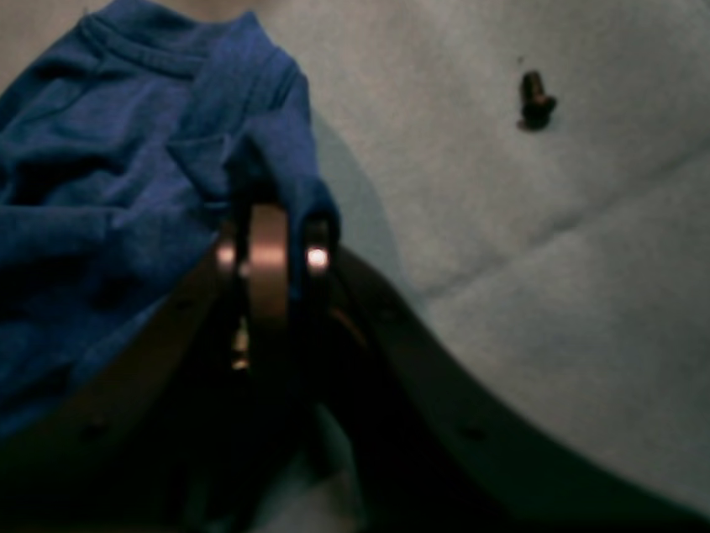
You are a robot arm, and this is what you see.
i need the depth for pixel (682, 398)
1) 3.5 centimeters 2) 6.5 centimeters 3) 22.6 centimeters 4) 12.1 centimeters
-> 4
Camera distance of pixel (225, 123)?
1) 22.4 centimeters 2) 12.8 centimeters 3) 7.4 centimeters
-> 2
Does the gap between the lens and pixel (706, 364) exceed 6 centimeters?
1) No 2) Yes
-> 2
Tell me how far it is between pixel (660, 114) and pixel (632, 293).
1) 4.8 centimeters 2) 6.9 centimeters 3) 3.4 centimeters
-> 1
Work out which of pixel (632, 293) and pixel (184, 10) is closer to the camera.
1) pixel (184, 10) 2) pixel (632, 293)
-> 2
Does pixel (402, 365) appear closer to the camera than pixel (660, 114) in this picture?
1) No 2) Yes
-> 2
